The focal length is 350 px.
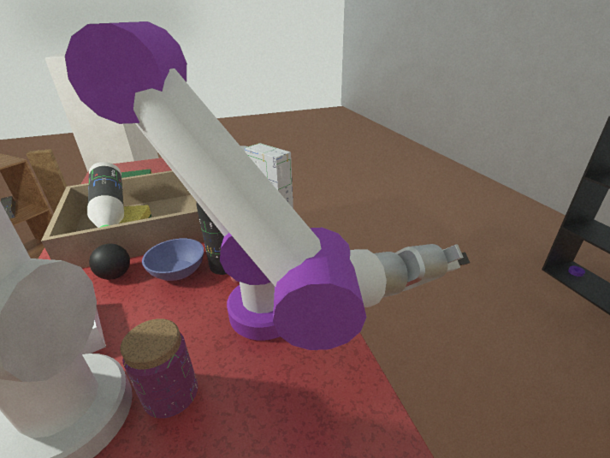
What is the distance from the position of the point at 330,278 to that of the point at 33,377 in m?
0.274

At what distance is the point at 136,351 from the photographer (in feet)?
1.212

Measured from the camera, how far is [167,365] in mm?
375

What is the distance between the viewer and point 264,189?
1.134 feet

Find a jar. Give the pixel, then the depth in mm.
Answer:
(159, 367), 371 mm

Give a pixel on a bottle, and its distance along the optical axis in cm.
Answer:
(105,194), 72.2 cm

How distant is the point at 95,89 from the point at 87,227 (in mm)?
579

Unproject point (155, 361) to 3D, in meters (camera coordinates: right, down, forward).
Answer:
(-0.159, 0.141, 0.364)

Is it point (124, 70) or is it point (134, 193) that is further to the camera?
point (134, 193)

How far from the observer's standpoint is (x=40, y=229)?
1.723 metres

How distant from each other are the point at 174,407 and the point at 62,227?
0.515 meters

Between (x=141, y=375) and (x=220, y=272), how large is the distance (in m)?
0.292

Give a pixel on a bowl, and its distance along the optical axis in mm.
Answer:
[174,258], 683 mm

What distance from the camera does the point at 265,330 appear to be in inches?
19.65

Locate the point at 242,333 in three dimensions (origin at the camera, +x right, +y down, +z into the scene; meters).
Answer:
(-0.093, 0.156, 0.513)

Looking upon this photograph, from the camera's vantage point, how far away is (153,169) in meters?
1.126

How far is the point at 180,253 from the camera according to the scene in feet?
2.257

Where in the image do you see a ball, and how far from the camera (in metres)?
(109, 261), 0.608 metres

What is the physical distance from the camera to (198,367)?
0.475 metres
